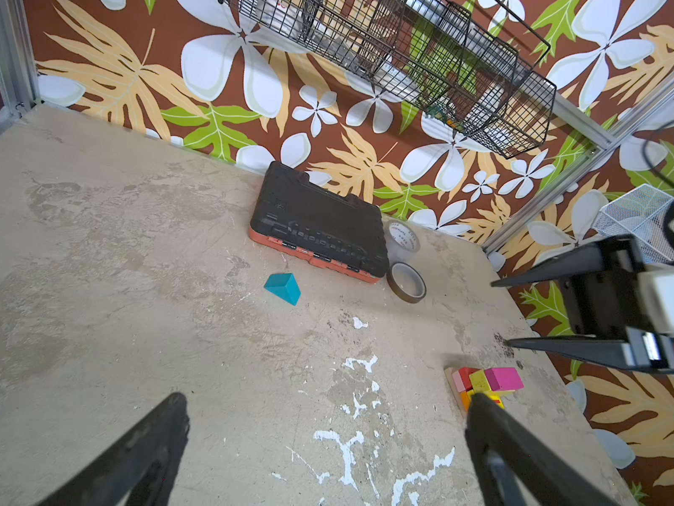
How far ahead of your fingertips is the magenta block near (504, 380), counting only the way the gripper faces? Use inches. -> Roughly 9.3 in.
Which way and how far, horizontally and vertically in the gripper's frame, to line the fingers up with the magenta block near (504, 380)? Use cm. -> 27.1 cm right, 26.8 cm down.
